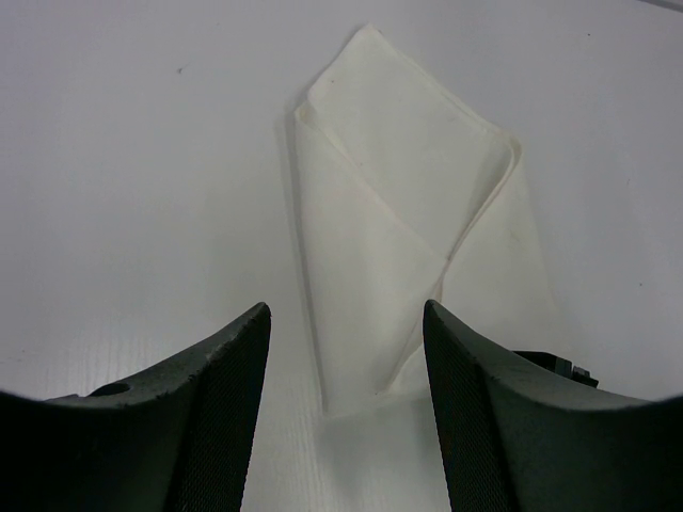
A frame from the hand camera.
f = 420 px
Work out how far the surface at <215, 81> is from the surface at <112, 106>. 8.0 centimeters
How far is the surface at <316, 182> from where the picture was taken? 35.2 centimeters
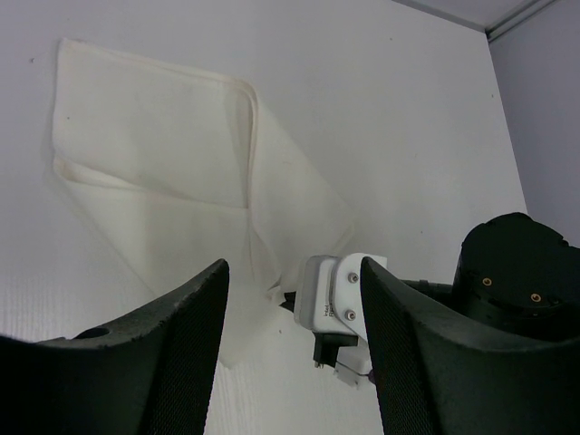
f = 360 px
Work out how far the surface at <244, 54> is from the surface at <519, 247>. 37.6 centimeters
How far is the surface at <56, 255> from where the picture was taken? 30.5 centimeters
